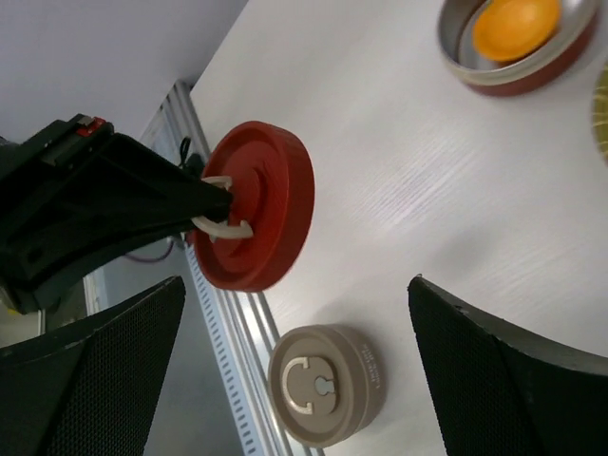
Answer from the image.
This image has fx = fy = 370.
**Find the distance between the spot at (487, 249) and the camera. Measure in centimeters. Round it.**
~33 centimeters

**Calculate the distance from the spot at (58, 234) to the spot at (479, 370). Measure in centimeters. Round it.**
~19 centimeters

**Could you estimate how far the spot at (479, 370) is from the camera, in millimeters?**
~91 millimeters

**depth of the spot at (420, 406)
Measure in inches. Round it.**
~14 inches

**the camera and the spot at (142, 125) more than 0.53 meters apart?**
Yes

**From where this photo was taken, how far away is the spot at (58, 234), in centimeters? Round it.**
~18 centimeters

